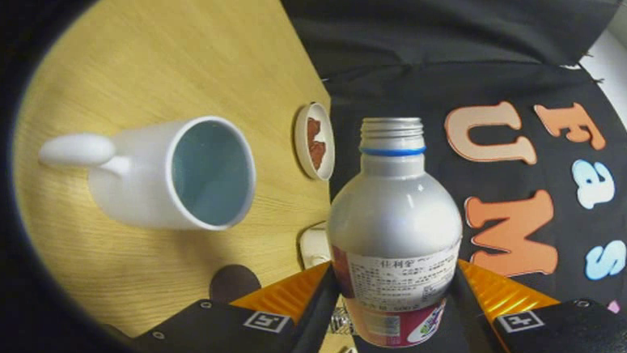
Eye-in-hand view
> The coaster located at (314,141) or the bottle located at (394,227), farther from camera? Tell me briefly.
The coaster, it's more distant.
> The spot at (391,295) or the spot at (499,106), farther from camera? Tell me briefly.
The spot at (499,106), it's more distant.
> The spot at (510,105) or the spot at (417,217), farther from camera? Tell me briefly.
The spot at (510,105), it's more distant.
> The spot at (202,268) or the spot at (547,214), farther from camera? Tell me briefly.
The spot at (547,214), it's more distant.
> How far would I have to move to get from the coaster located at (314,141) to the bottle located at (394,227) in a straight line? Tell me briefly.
~51.8cm
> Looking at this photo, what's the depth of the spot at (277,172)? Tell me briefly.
44.7cm.
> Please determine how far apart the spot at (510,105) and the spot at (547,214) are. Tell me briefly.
My estimate is 49.1cm.
